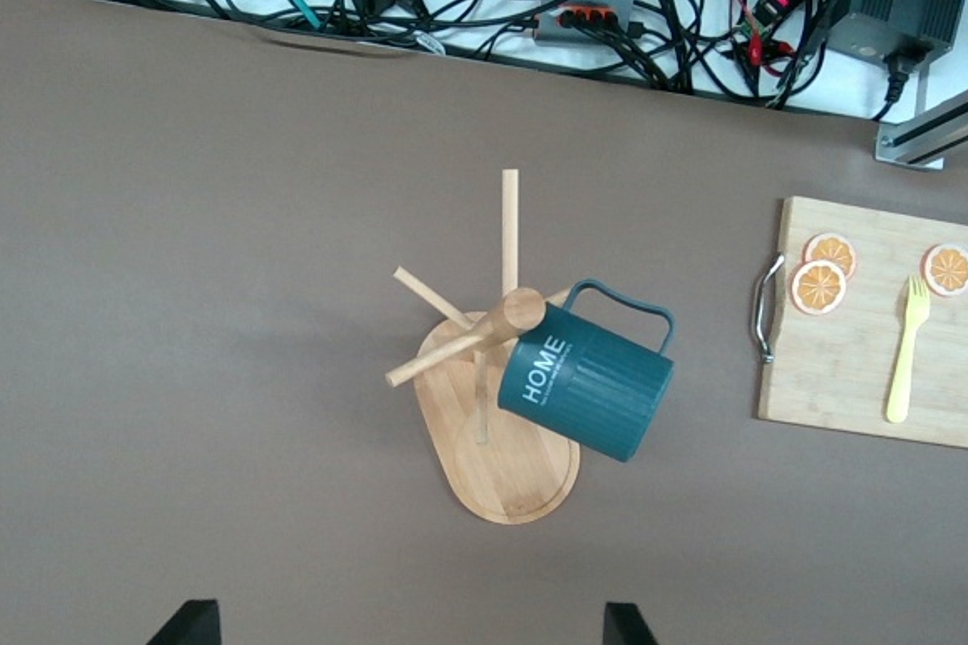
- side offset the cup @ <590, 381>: 3.8 inches right
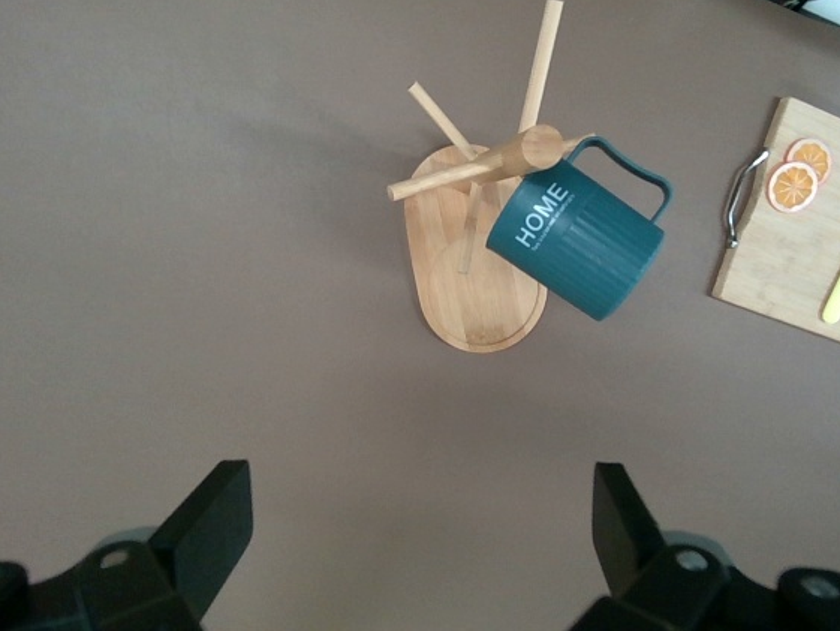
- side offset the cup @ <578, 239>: 3.4 inches right
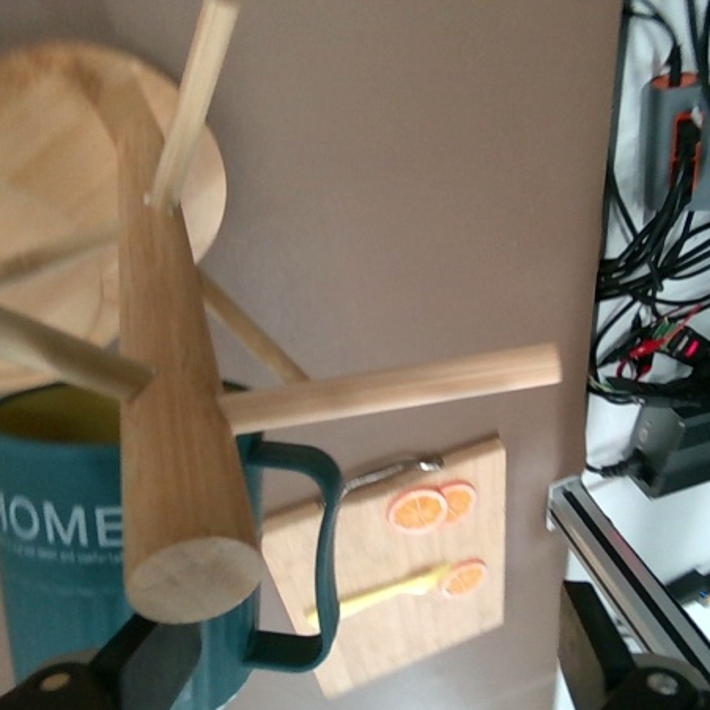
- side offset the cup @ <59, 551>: 3.2 inches left
